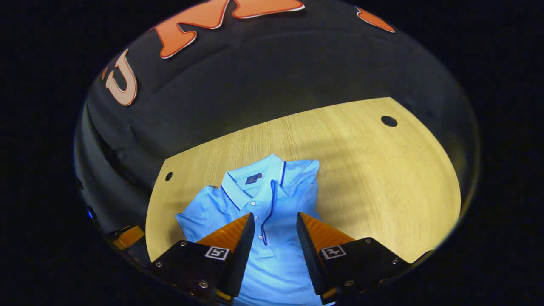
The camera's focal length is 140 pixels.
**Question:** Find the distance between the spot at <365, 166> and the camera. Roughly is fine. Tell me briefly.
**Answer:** That's 24 centimetres.

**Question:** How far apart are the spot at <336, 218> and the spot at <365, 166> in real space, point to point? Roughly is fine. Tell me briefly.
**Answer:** Close to 14 centimetres.

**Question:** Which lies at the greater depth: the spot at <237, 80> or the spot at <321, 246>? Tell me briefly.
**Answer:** It would be the spot at <237, 80>.

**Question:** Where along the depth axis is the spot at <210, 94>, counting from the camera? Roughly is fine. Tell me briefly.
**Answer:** It's roughly 32 centimetres from the lens.

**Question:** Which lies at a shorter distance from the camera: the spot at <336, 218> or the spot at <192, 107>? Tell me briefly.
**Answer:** The spot at <336, 218> is the nearer one.

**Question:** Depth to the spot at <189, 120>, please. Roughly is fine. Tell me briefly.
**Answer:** Close to 40 centimetres.

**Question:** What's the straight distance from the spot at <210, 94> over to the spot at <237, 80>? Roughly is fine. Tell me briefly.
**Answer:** About 9 centimetres apart.

